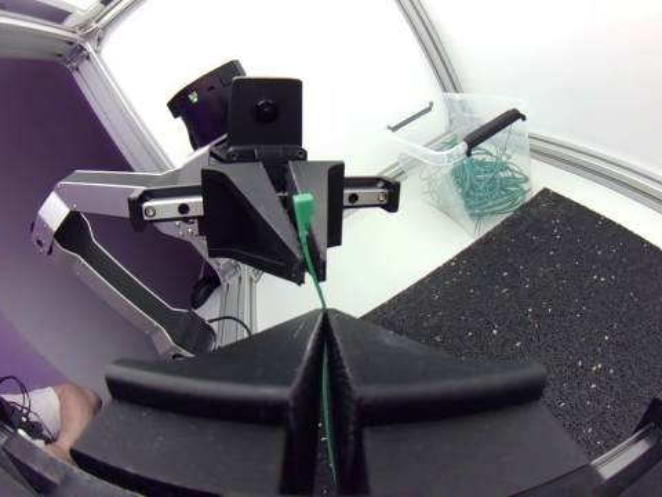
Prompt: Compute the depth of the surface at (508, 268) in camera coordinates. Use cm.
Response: 38.2 cm.

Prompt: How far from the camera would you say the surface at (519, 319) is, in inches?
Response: 12.5 in.

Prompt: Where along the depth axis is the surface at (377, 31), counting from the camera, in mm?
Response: 620 mm.

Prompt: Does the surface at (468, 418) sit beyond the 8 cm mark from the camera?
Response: No.

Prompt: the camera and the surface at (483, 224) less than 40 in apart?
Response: Yes.

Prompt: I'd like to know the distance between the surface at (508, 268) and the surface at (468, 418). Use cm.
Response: 41.1 cm.

